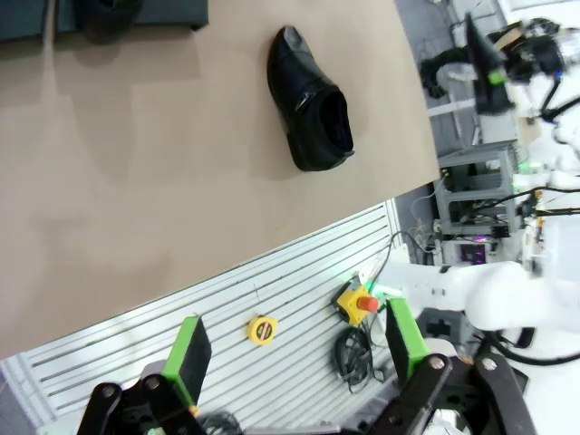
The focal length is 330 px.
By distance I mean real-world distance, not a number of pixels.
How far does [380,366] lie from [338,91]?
2.599 feet

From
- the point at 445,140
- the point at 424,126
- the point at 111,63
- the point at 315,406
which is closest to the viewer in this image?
the point at 111,63

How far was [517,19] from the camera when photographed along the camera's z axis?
8.740 ft

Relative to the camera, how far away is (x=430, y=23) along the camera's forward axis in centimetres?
298.3

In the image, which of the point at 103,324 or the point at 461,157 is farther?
the point at 461,157

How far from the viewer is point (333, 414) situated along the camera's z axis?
2.664 feet

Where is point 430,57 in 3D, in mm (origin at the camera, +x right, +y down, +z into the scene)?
(1409, -1698, 2883)

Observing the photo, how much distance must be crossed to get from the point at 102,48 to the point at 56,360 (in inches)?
19.71

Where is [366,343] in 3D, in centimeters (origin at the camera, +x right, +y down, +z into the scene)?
(20.3, 32.8, 85.0)

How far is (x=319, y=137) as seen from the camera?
50.2cm

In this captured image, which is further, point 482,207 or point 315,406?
point 482,207

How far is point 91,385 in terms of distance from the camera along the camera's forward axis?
457 millimetres

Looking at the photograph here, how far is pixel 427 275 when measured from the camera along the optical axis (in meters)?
0.792

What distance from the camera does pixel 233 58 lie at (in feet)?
1.603

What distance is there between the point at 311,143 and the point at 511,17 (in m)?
4.089

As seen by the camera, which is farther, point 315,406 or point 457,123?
point 457,123

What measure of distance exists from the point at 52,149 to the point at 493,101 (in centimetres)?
80.5

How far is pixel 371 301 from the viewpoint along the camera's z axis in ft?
2.460

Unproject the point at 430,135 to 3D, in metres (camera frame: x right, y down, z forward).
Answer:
(0.396, -0.253, 0.872)

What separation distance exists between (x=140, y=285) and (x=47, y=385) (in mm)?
297

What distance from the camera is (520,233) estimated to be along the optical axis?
2.098 meters

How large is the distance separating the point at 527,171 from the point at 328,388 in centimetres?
247.3

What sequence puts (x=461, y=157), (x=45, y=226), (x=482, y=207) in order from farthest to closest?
(x=482, y=207)
(x=461, y=157)
(x=45, y=226)
